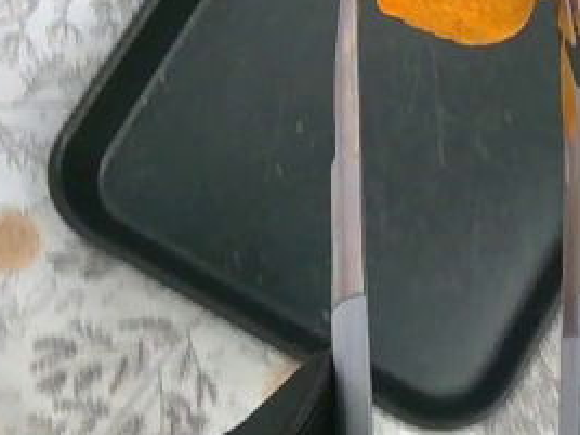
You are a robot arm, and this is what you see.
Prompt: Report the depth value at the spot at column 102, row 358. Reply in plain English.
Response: Measured from the camera, the spot at column 102, row 358 is 466 millimetres away.

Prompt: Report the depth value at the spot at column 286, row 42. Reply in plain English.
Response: Measured from the camera, the spot at column 286, row 42 is 473 millimetres away.

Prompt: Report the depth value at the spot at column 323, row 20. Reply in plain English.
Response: Measured from the camera, the spot at column 323, row 20 is 472 millimetres away.

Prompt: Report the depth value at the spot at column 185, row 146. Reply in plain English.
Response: Measured from the camera, the spot at column 185, row 146 is 473 millimetres away.

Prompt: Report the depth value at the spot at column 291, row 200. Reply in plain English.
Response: Measured from the camera, the spot at column 291, row 200 is 462 millimetres away.

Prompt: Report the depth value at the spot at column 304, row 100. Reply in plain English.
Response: Measured from the camera, the spot at column 304, row 100 is 468 millimetres away.

